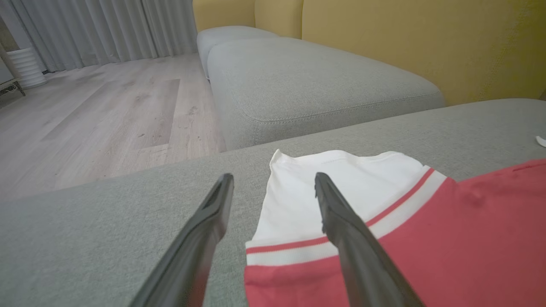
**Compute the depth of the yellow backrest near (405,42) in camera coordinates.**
Approximately 64.6 cm.

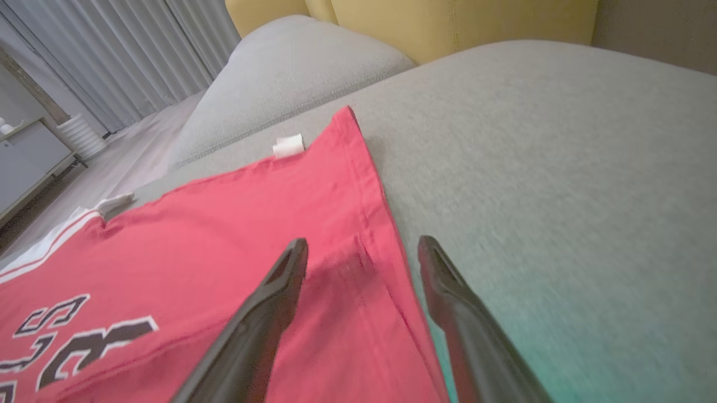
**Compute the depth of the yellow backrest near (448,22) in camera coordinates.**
Approximately 45.1 cm.

